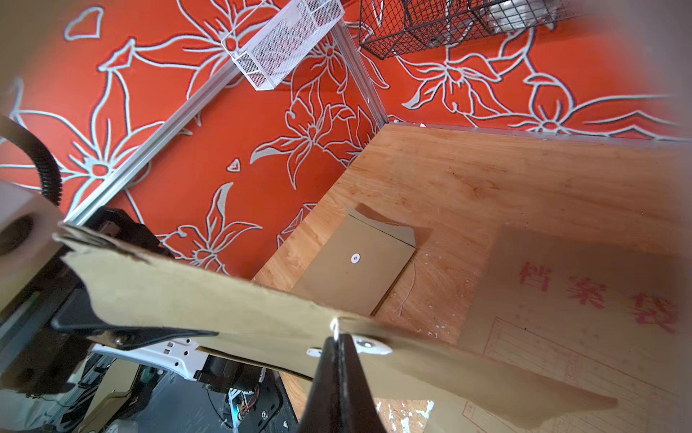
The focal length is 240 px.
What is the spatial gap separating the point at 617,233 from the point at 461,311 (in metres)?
0.24

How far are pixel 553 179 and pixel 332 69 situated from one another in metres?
0.64

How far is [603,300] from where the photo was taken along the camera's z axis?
1.030 ft

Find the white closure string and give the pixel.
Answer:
(334,325)

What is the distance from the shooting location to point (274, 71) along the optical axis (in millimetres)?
547

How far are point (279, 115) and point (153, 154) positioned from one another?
1.084ft

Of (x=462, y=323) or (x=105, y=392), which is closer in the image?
(x=462, y=323)

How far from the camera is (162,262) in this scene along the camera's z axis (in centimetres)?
8.6

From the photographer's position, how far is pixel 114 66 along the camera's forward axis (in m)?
0.50

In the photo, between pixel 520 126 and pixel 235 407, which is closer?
pixel 235 407

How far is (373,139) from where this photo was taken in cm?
85.5

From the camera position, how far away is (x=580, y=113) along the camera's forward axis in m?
0.45

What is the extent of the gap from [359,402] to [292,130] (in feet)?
2.48

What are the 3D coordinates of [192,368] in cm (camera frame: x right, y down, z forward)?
(-26.0, 26.2, 43.1)

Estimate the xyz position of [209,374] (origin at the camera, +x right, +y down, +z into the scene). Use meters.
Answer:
(-0.236, 0.279, 0.443)

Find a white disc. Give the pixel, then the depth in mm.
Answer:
(368, 343), 109 mm

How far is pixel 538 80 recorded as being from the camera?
1.522 ft

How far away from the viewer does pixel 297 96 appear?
2.391 ft
